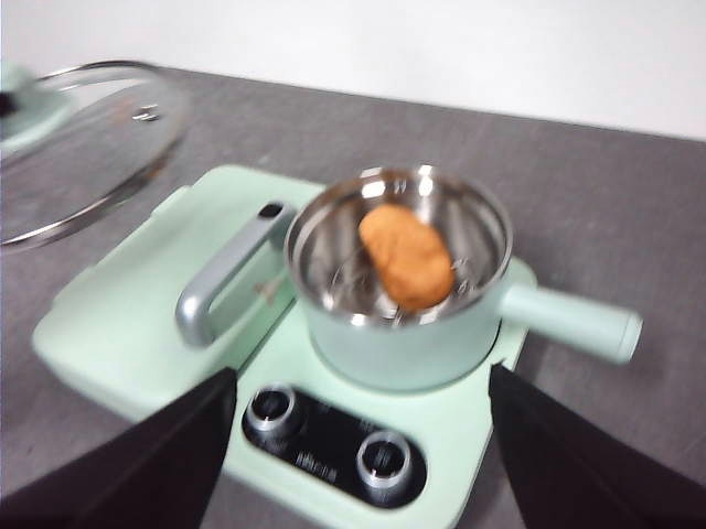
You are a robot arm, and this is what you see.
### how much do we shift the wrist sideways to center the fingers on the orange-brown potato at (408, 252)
It's 3.1 cm to the right.

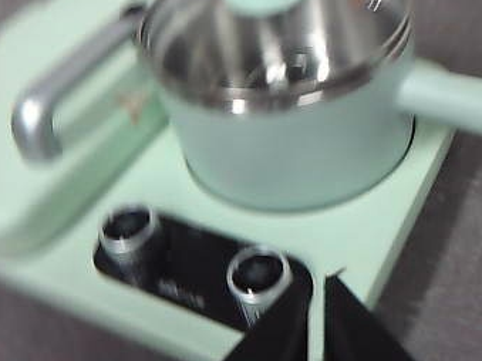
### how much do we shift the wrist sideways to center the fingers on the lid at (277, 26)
It's 1.9 cm to the left.

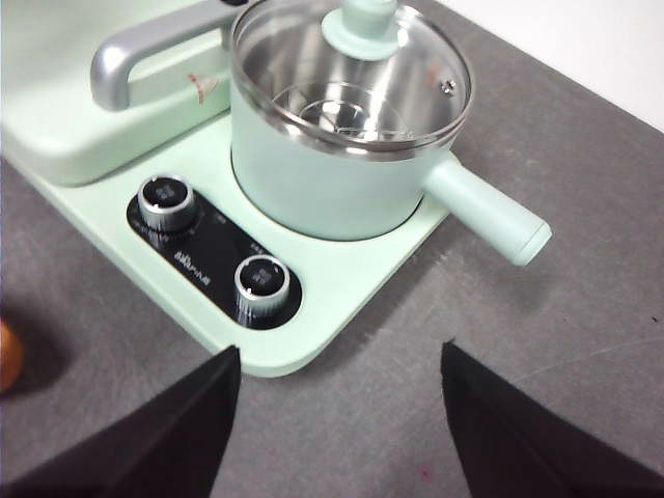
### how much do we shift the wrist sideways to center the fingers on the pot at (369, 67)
It's 1.9 cm to the right.

